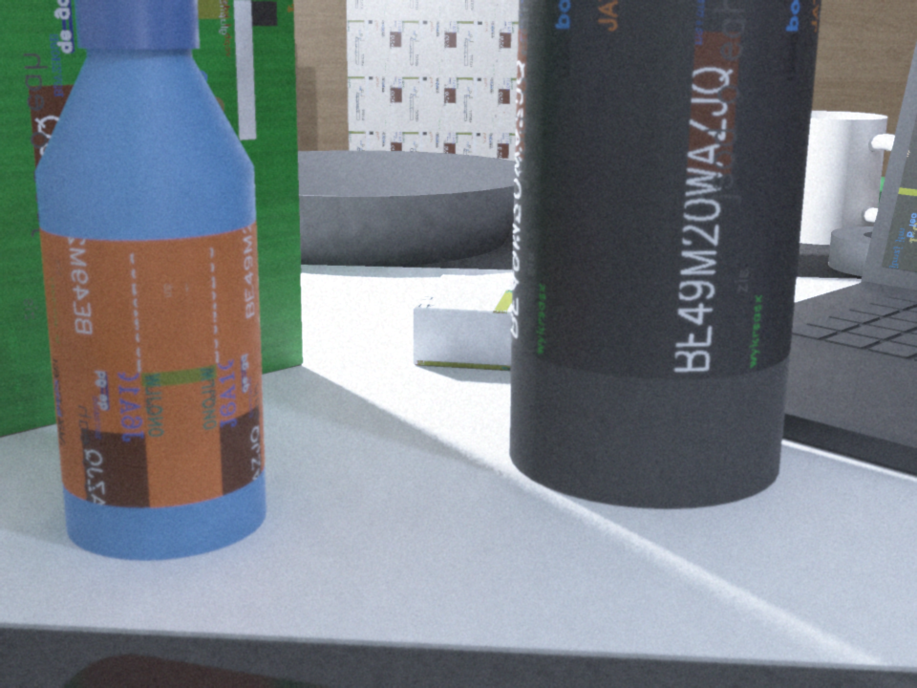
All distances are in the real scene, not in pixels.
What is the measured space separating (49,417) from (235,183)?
15.4 centimetres

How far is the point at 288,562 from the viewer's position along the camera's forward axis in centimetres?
30.6

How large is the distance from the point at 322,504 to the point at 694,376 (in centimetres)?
11.5

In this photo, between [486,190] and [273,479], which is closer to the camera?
[273,479]

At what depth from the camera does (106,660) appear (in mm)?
245

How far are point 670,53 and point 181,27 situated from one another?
12.6 cm

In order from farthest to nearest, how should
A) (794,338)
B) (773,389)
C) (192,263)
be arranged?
1. (794,338)
2. (773,389)
3. (192,263)

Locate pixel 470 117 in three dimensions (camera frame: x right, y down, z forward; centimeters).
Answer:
(1.9, -36.0, 184.3)

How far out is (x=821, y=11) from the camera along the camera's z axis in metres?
2.77

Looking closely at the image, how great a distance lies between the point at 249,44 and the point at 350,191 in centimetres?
43.0

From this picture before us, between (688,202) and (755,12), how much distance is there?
0.05 m

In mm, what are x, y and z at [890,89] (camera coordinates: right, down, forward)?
(1063, -626, 2857)

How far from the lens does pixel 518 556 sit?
310mm

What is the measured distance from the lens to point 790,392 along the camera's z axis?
0.41m

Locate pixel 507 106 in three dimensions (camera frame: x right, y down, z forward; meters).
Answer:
(0.078, -0.375, 1.837)

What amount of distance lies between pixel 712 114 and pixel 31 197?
0.22 meters

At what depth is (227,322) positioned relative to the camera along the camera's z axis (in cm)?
30.1

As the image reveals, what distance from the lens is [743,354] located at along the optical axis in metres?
0.33

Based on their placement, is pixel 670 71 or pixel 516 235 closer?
pixel 670 71

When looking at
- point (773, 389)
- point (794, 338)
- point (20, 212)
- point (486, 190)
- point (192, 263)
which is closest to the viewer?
point (192, 263)

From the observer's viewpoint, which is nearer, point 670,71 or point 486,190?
point 670,71

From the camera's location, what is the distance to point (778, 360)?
0.35 m

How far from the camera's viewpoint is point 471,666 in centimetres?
26.0
